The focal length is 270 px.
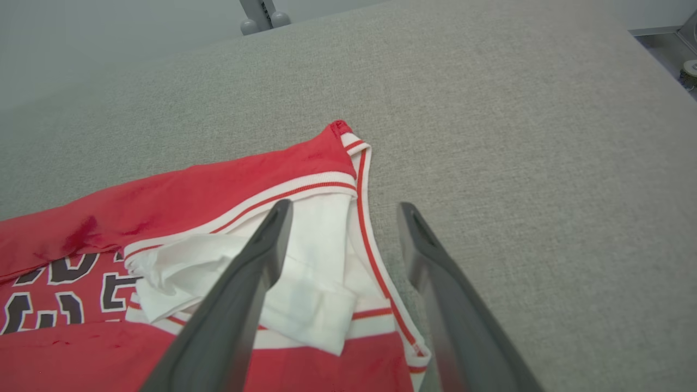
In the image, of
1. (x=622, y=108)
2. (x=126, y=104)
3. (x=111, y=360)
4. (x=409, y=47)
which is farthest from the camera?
(x=126, y=104)

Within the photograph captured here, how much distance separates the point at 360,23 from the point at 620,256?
304 millimetres

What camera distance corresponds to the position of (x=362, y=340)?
0.460ft

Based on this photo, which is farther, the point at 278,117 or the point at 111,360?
the point at 278,117

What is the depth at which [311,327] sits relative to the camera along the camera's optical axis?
0.14 metres

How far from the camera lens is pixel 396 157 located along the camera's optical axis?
19.7cm

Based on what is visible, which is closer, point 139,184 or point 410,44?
point 139,184

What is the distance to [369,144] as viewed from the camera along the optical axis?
20.6 cm

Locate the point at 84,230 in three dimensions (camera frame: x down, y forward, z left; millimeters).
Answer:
(28, 190, 194)

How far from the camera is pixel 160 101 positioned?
0.28m

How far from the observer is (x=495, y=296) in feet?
0.49

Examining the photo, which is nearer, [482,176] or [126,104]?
[482,176]

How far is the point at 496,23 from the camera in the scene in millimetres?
253

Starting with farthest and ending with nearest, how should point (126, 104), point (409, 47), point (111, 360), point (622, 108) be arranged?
point (126, 104)
point (409, 47)
point (622, 108)
point (111, 360)

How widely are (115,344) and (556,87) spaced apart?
36.2cm

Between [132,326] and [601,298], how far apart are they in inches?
11.07

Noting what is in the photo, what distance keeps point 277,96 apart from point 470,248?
0.21m

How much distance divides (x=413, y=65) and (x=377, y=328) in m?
0.21

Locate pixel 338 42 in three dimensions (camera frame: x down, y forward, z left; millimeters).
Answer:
(-157, 277, 9)

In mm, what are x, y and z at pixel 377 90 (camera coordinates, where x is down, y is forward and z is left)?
(-89, 231, -27)

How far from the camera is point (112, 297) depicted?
17.7cm

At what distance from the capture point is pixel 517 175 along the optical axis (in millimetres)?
179

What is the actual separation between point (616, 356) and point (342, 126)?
21.4cm
